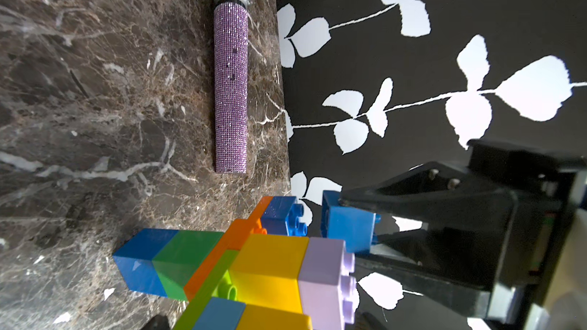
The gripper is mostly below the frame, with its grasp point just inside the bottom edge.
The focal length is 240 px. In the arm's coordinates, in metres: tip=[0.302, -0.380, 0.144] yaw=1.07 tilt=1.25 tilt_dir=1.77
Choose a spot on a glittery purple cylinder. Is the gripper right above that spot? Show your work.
Glittery purple cylinder: at (229, 12)
Going straight down, the gripper lands at: (258, 323)
Gap right in the picture ≈ 0.109 m, ignoring height (the point only appears left of the landing spot because of the viewpoint)
Gap up in the picture ≈ 0.265 m
Picture right, in the arm's axes = (cos(yaw), sin(yaw)) = (cos(1.07), sin(1.07)) = (0.480, 0.877)
Picture up, in the arm's axes = (-sin(yaw), cos(yaw)) = (-0.877, 0.480)
Move = gap right · picture right + gap up · picture up = 0.109 · (0.480, 0.877) + 0.265 · (-0.877, 0.480) = (-0.180, 0.223) m
Goal = tip + move = (0.302, -0.380) + (-0.180, 0.223) = (0.122, -0.157) m
Length of the move = √((-0.180)² + 0.223²) = 0.287 m
Lined up (within 0.02 m)? 0.287 ≥ 0.02, so no
